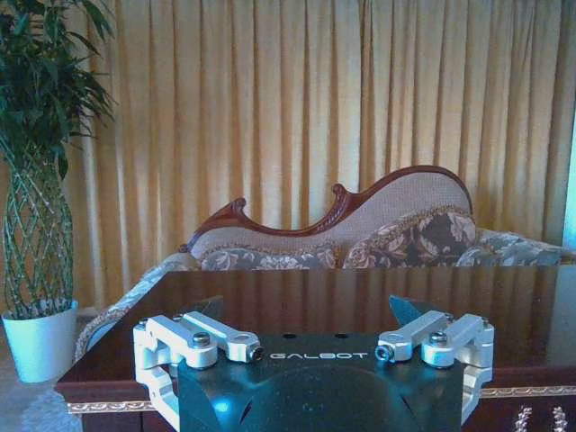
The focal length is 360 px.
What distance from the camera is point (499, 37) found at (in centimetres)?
254.9

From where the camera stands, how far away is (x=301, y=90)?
8.034ft

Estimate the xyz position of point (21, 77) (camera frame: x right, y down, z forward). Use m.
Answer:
(-1.226, -0.648, 1.606)

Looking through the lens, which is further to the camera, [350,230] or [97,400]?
[350,230]

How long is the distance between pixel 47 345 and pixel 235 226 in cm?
111.7

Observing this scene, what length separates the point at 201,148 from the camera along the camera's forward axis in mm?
2441

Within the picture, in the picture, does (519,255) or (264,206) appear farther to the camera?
(264,206)

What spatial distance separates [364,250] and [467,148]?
143.4 centimetres

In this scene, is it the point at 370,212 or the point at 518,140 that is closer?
the point at 370,212

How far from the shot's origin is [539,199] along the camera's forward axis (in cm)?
268.2

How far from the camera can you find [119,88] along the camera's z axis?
2346 millimetres

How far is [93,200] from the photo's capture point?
7.846ft

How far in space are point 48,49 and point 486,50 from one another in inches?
108.62

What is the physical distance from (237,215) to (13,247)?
1.109m

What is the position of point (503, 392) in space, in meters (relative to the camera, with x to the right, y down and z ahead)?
(0.271, 0.219, 0.446)

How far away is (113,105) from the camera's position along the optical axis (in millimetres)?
2357

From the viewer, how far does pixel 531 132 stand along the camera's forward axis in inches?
104.45
